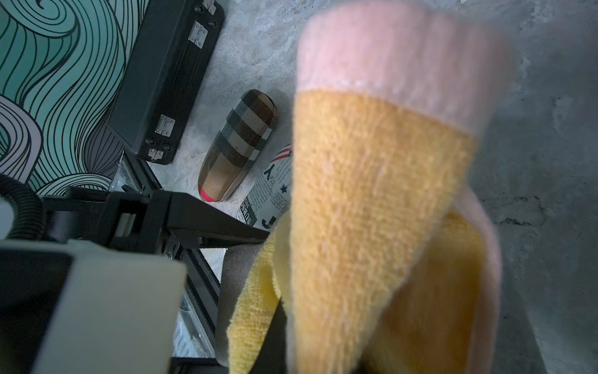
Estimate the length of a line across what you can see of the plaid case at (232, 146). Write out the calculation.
True span ≈ 5.9 cm
Edge pixels: (216, 137), (255, 158)
Span in the image = √((255 - 216)² + (158 - 137)²) = 44 px
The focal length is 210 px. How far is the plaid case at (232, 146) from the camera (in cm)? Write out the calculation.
Depth = focal length · true span / span in the image = 210 · 5.9 / 44 = 28.2 cm
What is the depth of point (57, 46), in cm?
42.8
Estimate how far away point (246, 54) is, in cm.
35.4
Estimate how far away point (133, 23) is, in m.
0.48
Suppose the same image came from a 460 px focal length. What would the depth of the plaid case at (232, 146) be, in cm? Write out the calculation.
Depth = focal length · true span / span in the image = 460 · 5.9 / 44 = 61.7 cm
